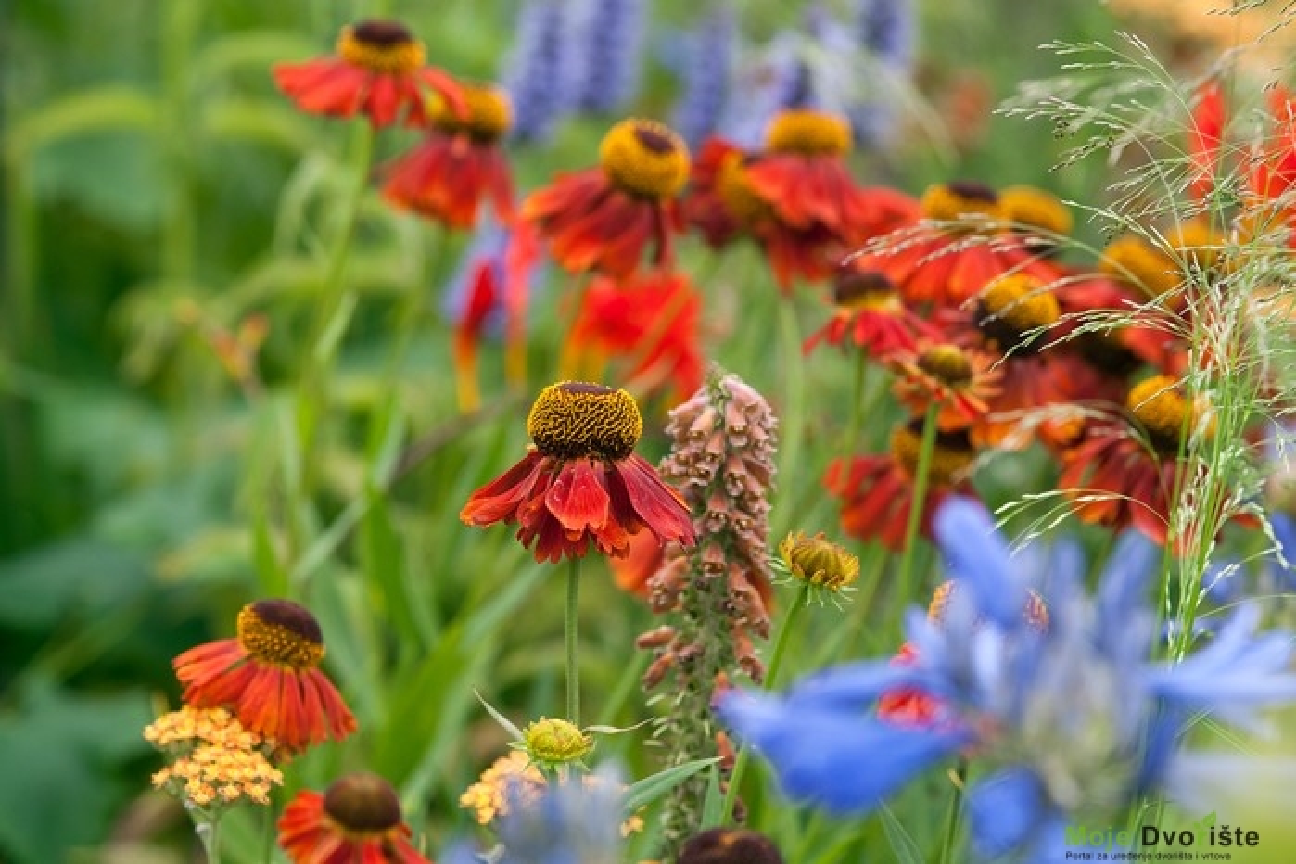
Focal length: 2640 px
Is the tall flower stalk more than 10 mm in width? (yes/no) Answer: yes
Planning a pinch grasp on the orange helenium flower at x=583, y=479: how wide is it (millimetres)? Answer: 37 mm
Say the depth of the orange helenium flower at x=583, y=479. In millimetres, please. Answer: 481 mm
